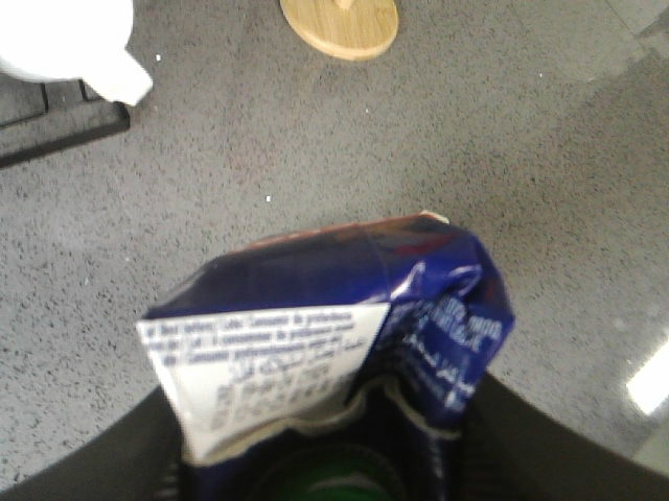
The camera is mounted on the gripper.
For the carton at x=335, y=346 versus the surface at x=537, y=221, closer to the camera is the carton at x=335, y=346.
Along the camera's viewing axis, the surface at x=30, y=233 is 367 mm out.
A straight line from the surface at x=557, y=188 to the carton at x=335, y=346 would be 548 mm long.
